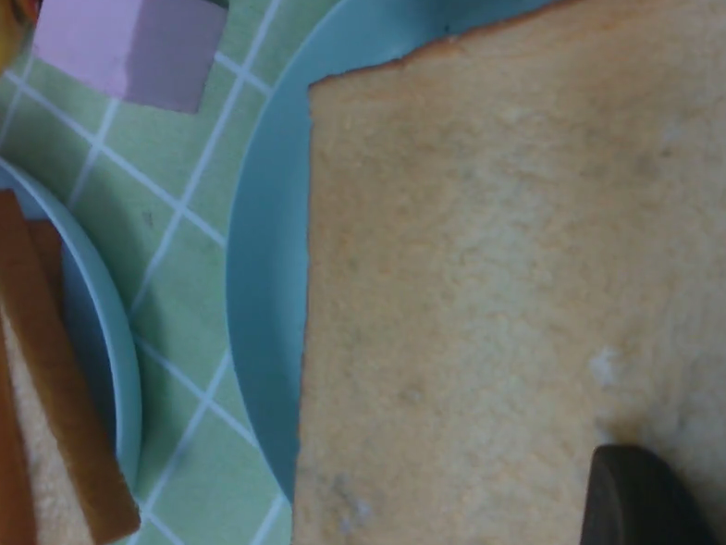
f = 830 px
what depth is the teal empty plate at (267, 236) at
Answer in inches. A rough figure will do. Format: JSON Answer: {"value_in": 10}
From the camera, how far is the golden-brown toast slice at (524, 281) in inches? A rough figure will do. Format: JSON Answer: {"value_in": 5}
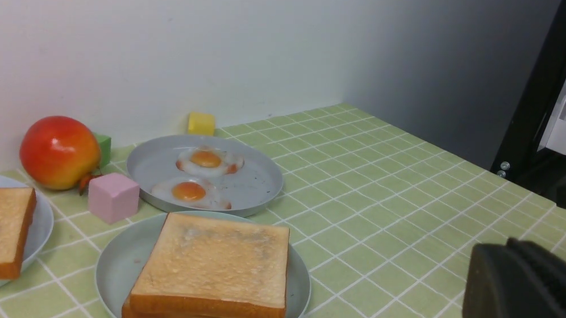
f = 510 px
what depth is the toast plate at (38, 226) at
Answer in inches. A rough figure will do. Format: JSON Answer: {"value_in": 19}
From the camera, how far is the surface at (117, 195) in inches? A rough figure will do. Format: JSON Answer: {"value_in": 20}
